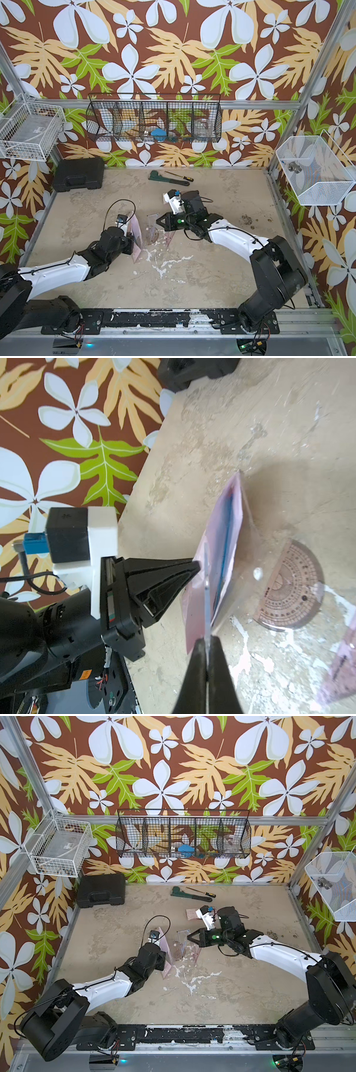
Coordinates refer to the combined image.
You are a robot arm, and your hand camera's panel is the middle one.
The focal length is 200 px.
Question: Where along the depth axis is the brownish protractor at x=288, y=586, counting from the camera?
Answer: 22.2 centimeters

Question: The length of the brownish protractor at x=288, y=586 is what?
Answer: 8.6 centimeters

